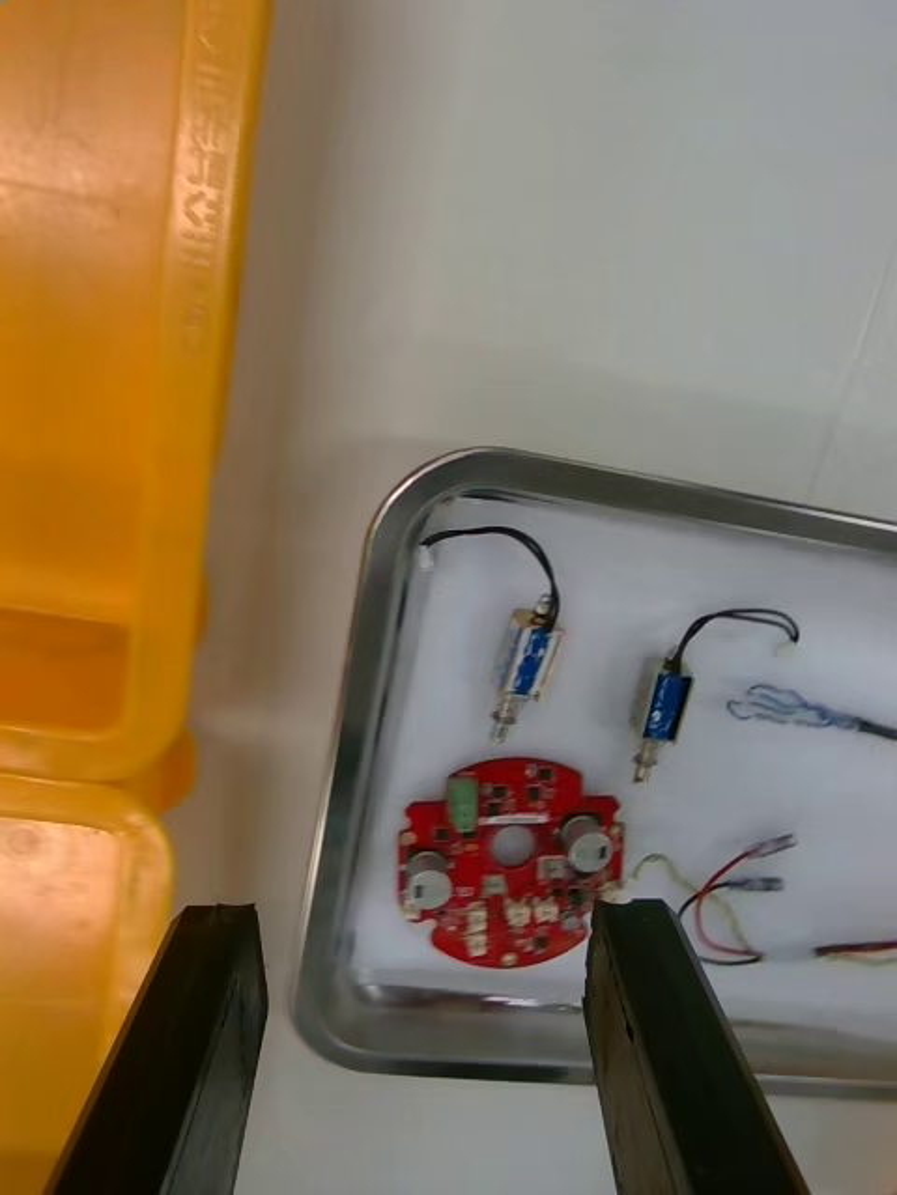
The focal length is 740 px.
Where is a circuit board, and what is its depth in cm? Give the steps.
Pixel: (499, 861)
Opposite edges: (398, 862), (621, 862)
Apparent size = 621 - 398 = 223 px
Physical size: about 9.1 cm
Depth = focal length * physical size / apparent size = 740 * 9.1 / 223 = 30.2 cm
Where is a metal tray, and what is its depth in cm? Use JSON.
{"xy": [344, 1018], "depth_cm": 29.7}
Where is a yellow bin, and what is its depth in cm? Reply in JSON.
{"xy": [126, 163], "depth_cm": 21.5}
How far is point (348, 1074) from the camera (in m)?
0.333
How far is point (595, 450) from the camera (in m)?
0.257
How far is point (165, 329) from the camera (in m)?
0.170
